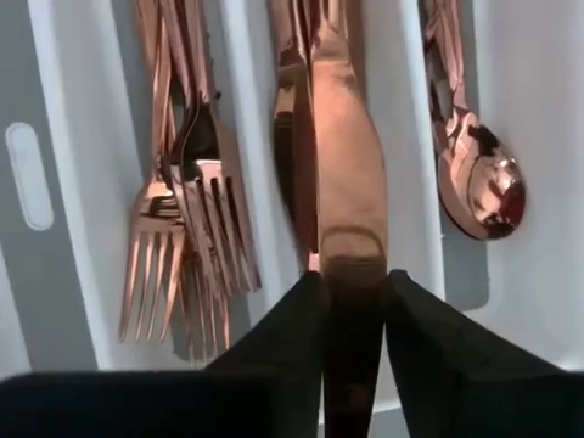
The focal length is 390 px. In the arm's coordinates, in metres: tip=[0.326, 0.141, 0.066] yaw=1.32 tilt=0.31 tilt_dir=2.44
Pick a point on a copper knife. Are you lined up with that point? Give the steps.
Copper knife: at (338, 183)
Spot straight below the gripper: (348, 287)
Offset right in the image: about -0.006 m
Offset up in the image: about 0.028 m
Image right, in the arm's axes = (cos(yaw), sin(yaw)) = (cos(1.32), sin(1.32)) = (0.248, 0.969)
Image up, in the arm's axes = (-sin(yaw), cos(yaw)) = (-0.969, 0.248)
Move = offset right * image right + offset up * image up = -0.006 * (0.248, 0.969) + 0.028 * (-0.969, 0.248) = (-0.029, 0.001) m
Target = tip + move = (0.326, 0.141) + (-0.029, 0.001) = (0.297, 0.142) m
Length of the move = sqrt((-0.029)^2 + 0.001^2) = 0.029 m
Lined up (within 0.02 m)? 0.029 >= 0.02, so no
